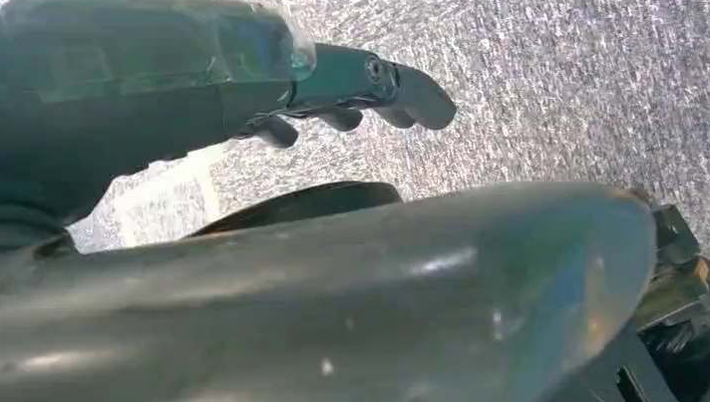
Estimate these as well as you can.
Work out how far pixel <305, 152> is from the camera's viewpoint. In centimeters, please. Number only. 68.2
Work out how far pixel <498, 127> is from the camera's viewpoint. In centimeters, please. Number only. 51.1
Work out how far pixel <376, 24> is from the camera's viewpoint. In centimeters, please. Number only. 59.1
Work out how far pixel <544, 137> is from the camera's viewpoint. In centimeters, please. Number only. 48.2
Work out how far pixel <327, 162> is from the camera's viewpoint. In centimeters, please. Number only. 66.0
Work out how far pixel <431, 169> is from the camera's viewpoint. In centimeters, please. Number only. 56.5
